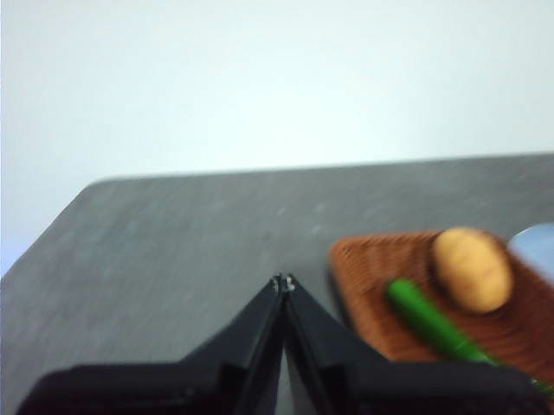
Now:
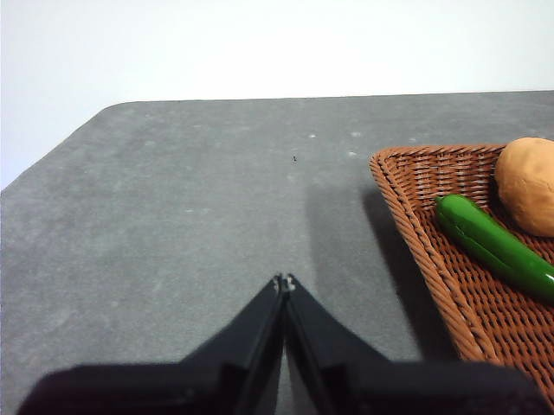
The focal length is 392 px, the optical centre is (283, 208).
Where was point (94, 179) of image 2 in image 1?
[84, 266]
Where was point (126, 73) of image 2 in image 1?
[108, 153]
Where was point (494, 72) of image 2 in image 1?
[436, 144]
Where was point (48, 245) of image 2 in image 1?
[49, 339]
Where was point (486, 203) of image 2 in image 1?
[425, 280]
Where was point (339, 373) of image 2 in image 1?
on the gripper
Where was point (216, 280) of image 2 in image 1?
hidden
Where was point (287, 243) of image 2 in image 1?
hidden
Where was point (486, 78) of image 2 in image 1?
[430, 149]
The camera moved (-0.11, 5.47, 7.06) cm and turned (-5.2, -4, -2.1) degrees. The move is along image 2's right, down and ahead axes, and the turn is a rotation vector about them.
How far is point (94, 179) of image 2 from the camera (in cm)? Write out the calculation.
Same point in image 1: (84, 266)
Lens distortion: small
Corrected for the turn = (84, 266) rotated by (5.2, 4, 2.1) degrees = (118, 222)
Disparity in y = 222 - 179 = 43 px
Pixels from centre = 222 - 208 = 14 px
Depth = (focal length * move down - pixels from centre * move ahead) / disparity = (392 * 5.47 - 14 * 7.06) / 43 = (2144.24 - 98.84) / 43 = 2045.4 / 43 = 47.6 cm
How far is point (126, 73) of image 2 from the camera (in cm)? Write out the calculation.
Same point in image 1: (108, 153)
Lens distortion: small
Corrected for the turn = (108, 153) rotated by (5.2, 4, 2.1) degrees = (140, 112)
Disparity in y = 112 - 73 = 39 px
Pixels from centre = 112 - 208 = -96 px
Depth = (focal length * move down - pixels from centre * move ahead) / disparity = (392 * 5.47 - (-96) * 7.06) / 39 = (2144.24 - (-677.76)) / 39 = 2822 / 39 = 72.4 cm
